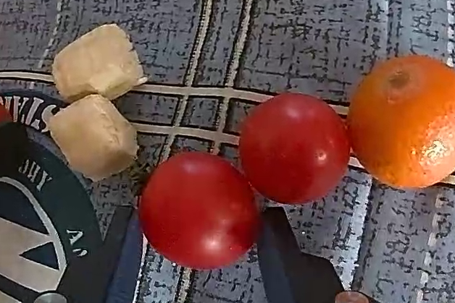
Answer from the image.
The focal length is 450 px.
measured distance the orange at 411,111 to the small red tomato at 198,209	5.8 centimetres
depth of the small red tomato at 198,209	11.0 centimetres
the small red tomato at 198,209 - width	3.2 centimetres
